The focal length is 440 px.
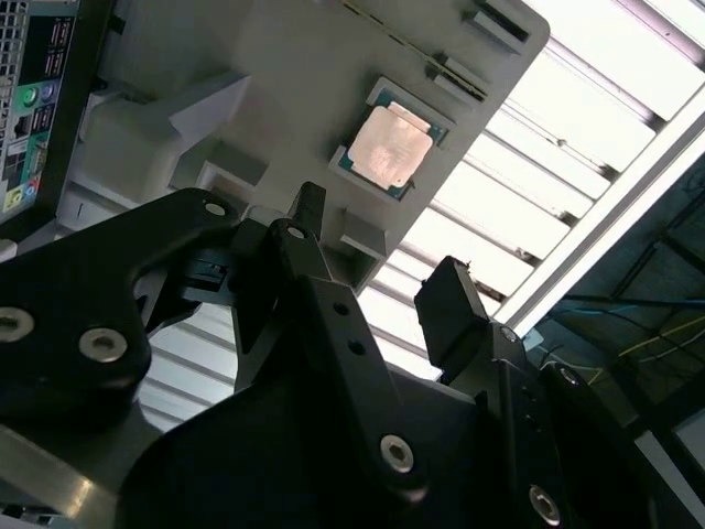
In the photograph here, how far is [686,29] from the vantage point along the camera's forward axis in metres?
0.255

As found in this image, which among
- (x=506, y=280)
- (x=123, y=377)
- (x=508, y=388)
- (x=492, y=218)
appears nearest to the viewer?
(x=123, y=377)

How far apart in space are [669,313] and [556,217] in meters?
1.294

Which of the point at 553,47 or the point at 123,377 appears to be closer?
the point at 123,377

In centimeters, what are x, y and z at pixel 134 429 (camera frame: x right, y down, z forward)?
(-3.1, 2.4, 6.2)

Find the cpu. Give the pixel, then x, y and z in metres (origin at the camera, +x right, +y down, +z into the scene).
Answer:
[391,149], at (0.025, -0.070, 0.271)

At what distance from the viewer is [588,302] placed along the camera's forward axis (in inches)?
49.95

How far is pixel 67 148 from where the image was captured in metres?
0.278

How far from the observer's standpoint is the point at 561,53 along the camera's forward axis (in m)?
0.262

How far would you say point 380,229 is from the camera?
315 millimetres

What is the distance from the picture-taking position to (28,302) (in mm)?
62

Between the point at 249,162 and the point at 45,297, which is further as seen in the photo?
the point at 249,162

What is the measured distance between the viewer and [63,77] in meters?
0.257

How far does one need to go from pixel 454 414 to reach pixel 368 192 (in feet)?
0.756

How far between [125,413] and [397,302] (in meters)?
0.301

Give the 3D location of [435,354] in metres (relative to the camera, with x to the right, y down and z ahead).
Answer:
(0.026, 0.028, 0.133)

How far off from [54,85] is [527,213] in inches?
12.42

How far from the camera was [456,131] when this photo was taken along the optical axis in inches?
10.88
